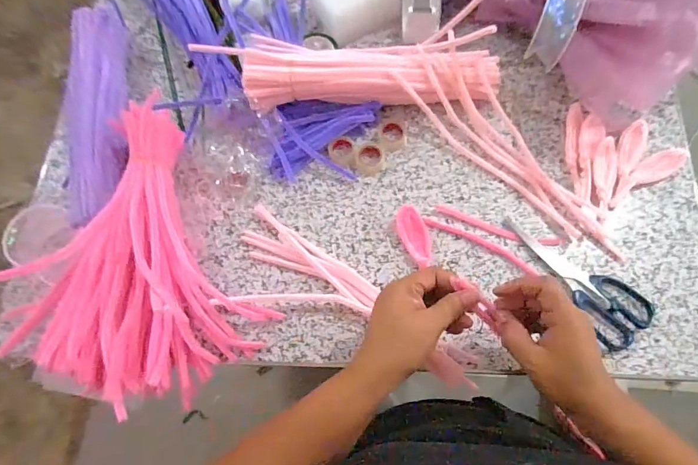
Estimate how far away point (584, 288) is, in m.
0.445
